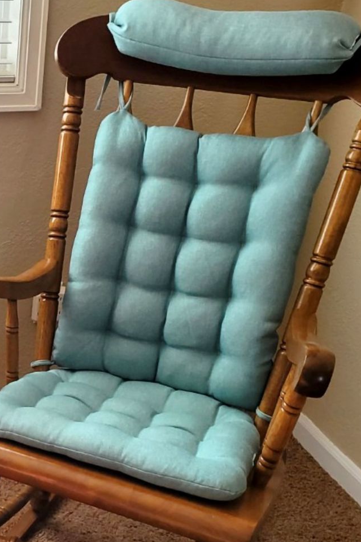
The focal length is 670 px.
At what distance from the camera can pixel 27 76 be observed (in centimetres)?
151

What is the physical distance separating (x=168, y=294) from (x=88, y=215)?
8.6 inches

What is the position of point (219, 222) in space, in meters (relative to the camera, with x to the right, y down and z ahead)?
(0.07, -0.09, 1.26)

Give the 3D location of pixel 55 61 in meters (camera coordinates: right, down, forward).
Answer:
(-0.29, -0.48, 1.53)

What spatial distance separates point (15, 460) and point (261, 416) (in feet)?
1.46

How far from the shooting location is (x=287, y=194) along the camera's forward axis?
122 centimetres

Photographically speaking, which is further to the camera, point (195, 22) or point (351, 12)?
point (351, 12)

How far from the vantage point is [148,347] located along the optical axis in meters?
1.30

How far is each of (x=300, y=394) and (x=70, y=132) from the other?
68 centimetres

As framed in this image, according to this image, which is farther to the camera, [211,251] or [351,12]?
[351,12]

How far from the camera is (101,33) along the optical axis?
4.23 ft

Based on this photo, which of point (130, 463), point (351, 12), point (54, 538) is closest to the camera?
point (130, 463)

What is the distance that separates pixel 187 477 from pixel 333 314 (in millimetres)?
935

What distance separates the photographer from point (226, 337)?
125cm

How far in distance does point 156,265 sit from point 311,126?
0.39 m

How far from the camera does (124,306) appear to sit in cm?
130

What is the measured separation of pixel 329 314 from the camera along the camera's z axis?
5.85 feet

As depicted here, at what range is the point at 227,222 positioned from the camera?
49.7 inches

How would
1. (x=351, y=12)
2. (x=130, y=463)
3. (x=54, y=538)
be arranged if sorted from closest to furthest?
(x=130, y=463) < (x=54, y=538) < (x=351, y=12)

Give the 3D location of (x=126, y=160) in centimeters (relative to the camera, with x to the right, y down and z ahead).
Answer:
(-10, -21, 129)

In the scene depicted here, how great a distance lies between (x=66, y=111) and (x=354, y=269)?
2.72 feet

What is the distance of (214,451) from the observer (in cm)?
101

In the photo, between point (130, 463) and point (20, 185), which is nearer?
point (130, 463)
